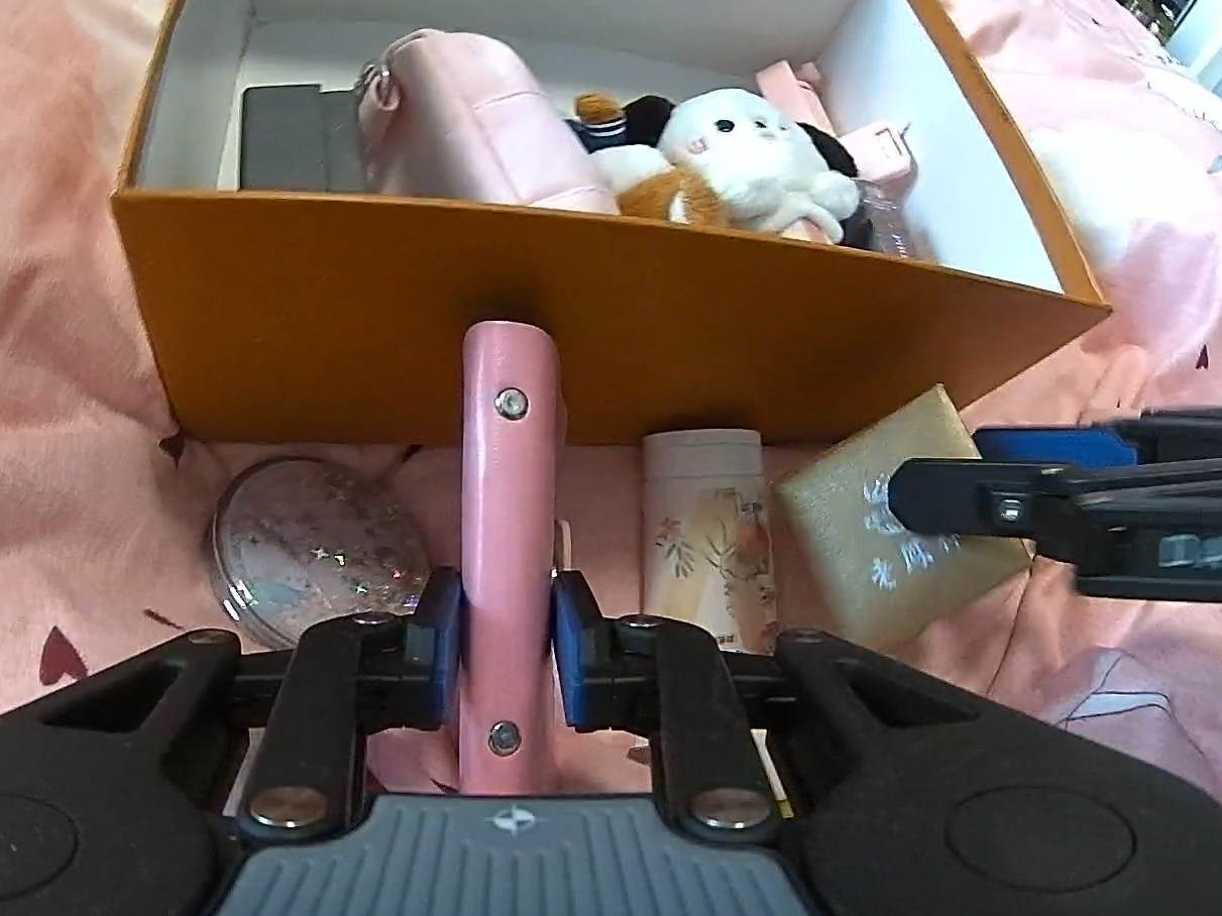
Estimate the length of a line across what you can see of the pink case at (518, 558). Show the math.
Real size ≈ 1.7 cm
Opposite edges: (460, 557), (552, 559)
Apparent size = √((552 − 460)² + (559 − 557)²) = 92 px
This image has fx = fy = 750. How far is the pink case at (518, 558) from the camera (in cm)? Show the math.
Distance = focal length × real size ÷ apparent size = 750 × 1.7 ÷ 92 = 13.9 cm
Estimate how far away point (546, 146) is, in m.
0.191
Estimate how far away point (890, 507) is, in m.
0.170
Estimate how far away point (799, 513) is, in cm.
19.7
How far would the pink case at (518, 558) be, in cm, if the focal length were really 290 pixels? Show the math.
Distance = focal length × real size ÷ apparent size = 290 × 1.7 ÷ 92 = 5.4 cm
